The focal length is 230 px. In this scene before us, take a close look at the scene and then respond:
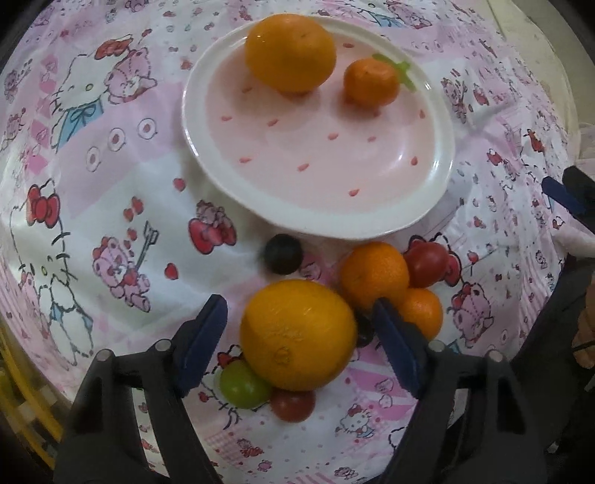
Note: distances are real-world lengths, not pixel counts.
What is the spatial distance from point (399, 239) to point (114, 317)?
20.0 centimetres

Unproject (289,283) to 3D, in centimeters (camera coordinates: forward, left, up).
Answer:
(11.4, 0.5, -2.3)

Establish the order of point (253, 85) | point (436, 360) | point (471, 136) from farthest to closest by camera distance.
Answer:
point (471, 136), point (253, 85), point (436, 360)

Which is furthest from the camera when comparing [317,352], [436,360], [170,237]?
[170,237]

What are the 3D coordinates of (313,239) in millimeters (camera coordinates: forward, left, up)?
(141, -9, 0)

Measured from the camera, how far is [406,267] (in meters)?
0.125

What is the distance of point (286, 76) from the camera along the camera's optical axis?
11.8cm

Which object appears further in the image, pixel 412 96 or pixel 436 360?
pixel 412 96

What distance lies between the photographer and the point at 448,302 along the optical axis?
15.3 centimetres

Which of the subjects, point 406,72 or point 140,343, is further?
point 406,72

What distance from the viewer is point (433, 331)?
0.122m

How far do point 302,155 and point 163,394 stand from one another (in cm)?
14.8

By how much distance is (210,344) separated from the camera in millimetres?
85

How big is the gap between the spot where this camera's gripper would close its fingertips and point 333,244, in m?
0.040

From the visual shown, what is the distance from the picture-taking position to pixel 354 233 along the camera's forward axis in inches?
4.70

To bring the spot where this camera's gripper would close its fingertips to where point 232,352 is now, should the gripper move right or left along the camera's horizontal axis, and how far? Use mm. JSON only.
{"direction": "left", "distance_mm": 41}

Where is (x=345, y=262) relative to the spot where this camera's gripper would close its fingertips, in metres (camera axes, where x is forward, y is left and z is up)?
(0.004, -0.028, 0.021)

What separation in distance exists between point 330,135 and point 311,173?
3.4 centimetres

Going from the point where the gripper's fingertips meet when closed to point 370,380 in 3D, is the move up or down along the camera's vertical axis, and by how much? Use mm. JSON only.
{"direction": "down", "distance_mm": 68}

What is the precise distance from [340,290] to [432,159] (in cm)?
11.7

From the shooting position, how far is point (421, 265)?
0.135 metres

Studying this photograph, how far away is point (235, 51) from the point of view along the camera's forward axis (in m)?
0.123

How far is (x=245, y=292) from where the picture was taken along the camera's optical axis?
13.0 centimetres

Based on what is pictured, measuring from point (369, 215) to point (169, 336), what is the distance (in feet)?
0.461

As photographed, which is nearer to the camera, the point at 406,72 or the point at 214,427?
the point at 214,427

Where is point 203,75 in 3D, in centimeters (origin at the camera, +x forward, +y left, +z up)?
(11.6, 6.5, 11.1)

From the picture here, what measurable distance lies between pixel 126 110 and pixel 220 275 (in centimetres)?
13.6
